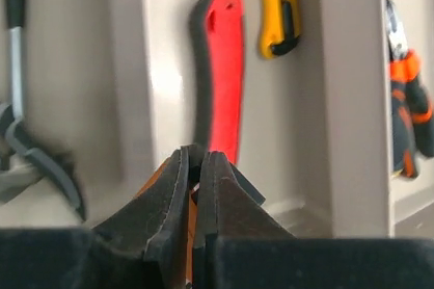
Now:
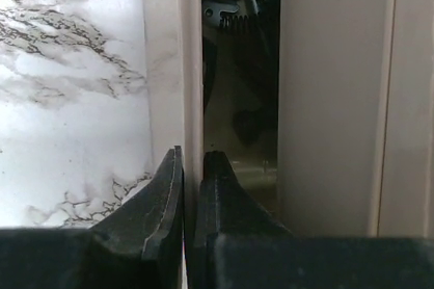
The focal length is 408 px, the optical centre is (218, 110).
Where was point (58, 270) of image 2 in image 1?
on the gripper
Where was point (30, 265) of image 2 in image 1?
on the gripper
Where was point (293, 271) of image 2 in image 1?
on the gripper
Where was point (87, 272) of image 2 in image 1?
on the gripper
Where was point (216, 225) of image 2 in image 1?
on the gripper
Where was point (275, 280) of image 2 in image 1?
on the gripper
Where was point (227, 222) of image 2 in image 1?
on the gripper
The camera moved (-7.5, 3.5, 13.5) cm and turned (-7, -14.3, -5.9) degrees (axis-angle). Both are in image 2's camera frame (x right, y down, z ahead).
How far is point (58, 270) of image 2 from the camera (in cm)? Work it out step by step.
Match in image 1: it moves with the camera, so can't triangulate
Depth by eye ≈ 3.1 cm
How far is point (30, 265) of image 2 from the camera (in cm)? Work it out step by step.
Match in image 1: it moves with the camera, so can't triangulate
Depth by eye ≈ 3.1 cm
